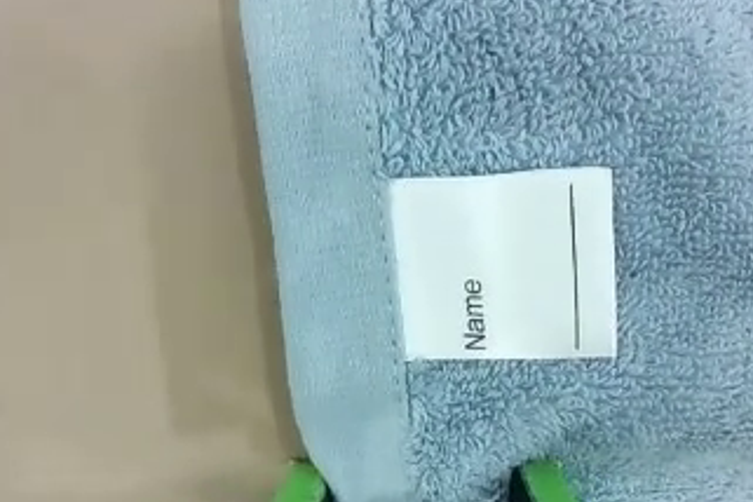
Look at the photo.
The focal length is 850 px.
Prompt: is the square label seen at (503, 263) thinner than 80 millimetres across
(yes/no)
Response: yes

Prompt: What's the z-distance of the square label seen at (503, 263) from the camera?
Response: around 134 millimetres

